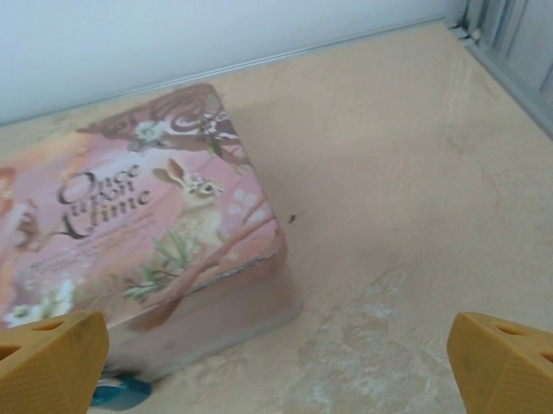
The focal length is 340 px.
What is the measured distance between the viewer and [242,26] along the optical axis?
1.596 feet

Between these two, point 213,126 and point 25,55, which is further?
point 25,55

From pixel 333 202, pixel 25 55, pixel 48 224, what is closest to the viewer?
pixel 48 224

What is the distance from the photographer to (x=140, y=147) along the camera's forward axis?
23.2cm

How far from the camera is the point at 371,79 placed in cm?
37.0

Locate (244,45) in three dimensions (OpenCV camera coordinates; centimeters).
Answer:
(-4.5, -23.9, 50.8)

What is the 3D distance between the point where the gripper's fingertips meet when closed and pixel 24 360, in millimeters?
57

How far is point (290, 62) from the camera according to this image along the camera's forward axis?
0.423m

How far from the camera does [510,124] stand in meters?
0.291

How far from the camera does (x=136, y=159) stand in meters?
0.225

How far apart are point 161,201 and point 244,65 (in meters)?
0.308

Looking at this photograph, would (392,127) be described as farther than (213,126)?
Yes

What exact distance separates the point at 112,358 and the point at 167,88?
1.198 feet

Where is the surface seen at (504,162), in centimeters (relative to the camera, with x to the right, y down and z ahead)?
(18.3, -3.4, 26.8)

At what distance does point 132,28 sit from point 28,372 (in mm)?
520

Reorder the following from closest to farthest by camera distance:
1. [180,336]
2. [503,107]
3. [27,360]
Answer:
[27,360], [180,336], [503,107]

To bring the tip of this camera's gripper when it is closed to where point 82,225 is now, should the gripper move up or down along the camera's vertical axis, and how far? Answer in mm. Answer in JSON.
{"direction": "up", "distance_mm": 22}

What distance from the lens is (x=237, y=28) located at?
48.9 cm

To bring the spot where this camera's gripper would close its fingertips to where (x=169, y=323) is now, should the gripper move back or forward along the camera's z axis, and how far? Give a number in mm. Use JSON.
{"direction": "forward", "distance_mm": 72}

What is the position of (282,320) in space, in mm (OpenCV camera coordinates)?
(5, 74, 218)

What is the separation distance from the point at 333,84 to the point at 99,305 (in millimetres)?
320

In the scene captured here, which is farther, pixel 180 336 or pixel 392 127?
pixel 392 127

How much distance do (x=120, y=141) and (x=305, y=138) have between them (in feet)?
0.551

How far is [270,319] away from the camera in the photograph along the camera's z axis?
211 mm

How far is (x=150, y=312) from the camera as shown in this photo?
0.156 metres

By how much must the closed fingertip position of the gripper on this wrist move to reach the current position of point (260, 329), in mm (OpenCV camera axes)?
(-10, 47, 125)

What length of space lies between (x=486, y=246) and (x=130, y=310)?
8.80 inches
